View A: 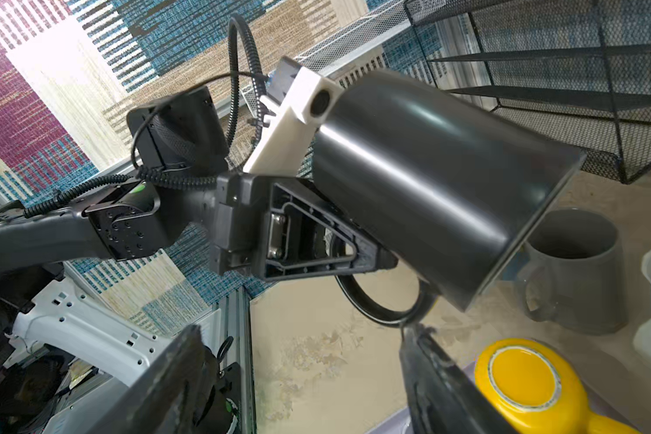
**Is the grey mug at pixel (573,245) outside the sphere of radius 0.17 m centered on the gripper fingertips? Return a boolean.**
True

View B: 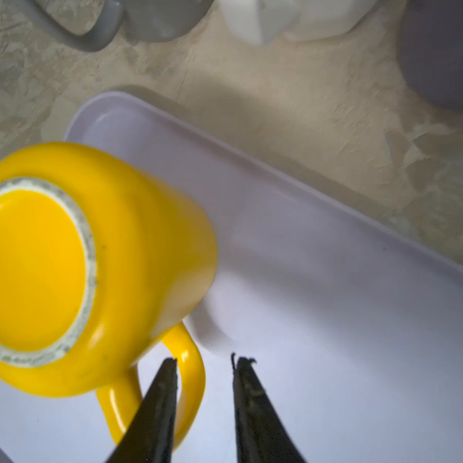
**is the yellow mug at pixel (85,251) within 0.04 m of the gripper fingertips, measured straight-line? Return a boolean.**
False

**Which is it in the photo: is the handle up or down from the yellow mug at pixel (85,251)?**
Down.

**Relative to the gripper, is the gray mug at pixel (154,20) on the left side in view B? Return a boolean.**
True

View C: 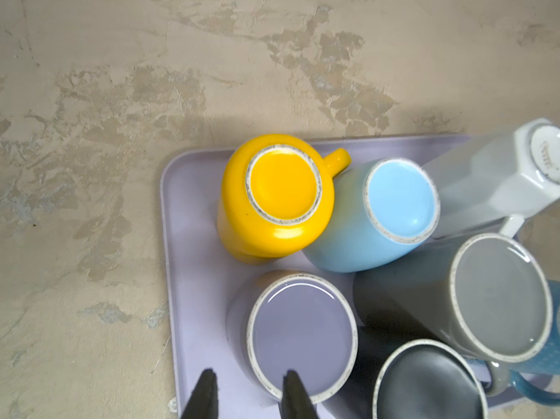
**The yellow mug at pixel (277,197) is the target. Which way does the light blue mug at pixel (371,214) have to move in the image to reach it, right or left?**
Left.

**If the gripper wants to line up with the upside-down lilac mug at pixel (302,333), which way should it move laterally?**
Right.

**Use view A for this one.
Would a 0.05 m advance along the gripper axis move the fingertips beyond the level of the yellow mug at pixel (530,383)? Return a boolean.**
False

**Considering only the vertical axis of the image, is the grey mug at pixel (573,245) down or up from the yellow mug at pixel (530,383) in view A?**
Up.

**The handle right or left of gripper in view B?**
Left.

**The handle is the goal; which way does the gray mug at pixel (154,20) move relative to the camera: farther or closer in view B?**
Closer.

